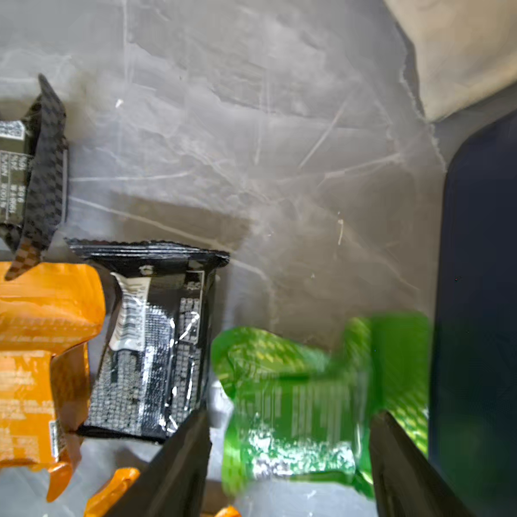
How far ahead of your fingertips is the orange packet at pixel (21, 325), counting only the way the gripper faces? Something like 2.8 cm.
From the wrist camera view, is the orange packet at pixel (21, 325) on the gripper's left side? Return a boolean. True
